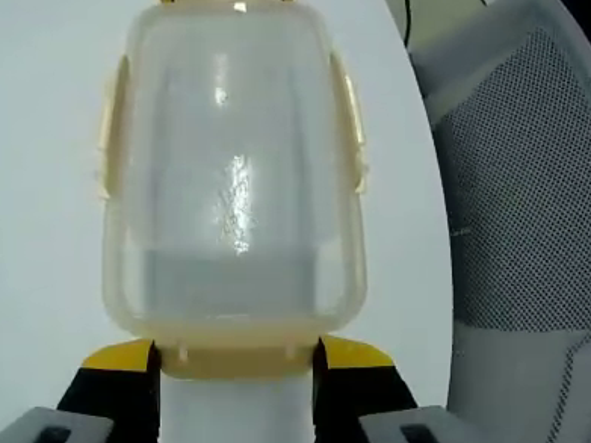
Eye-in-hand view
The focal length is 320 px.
The distance from the camera to the spot at pixel (386,120) is 10.1 inches.
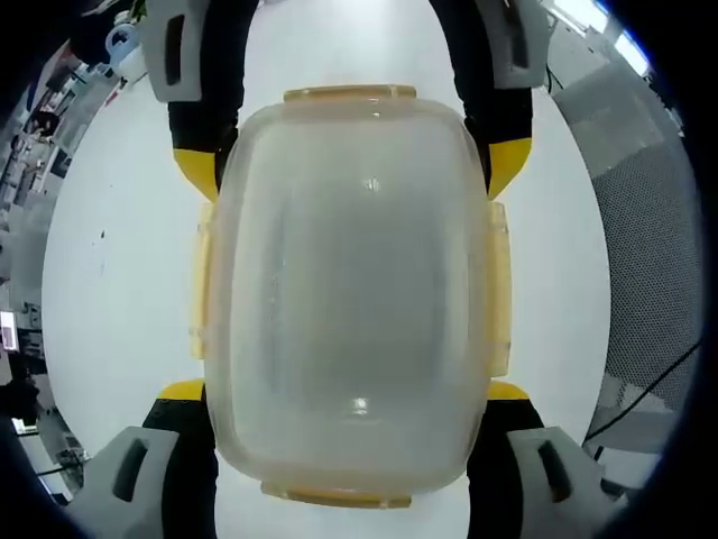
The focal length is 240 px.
The distance from the camera to the spot at pixel (443,92) is 6.6 inches.
